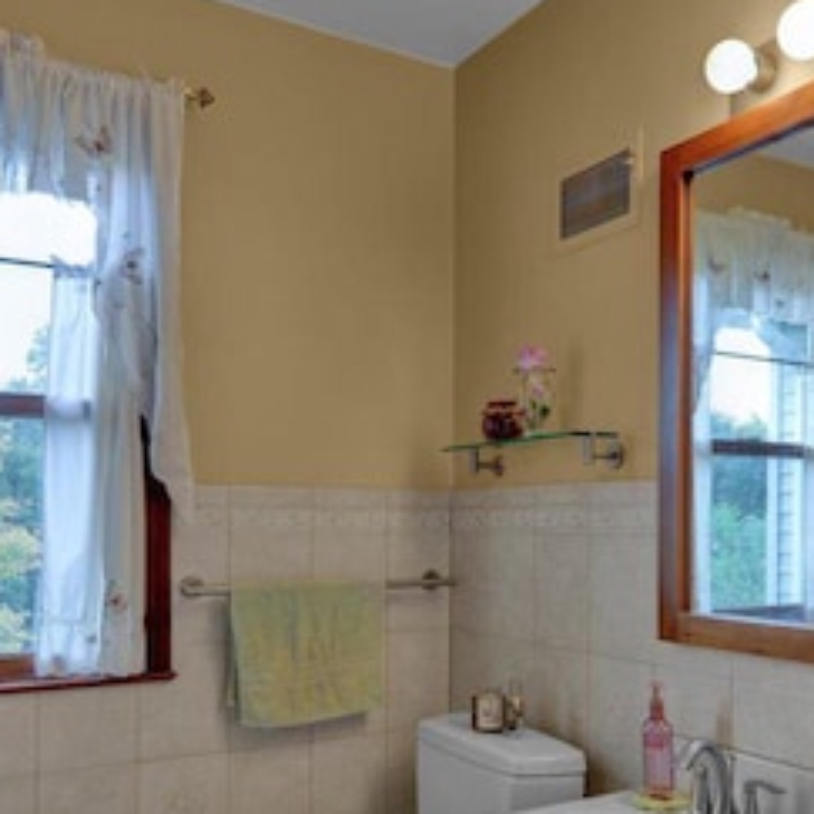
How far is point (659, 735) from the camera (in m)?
1.80
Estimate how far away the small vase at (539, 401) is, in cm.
220.6
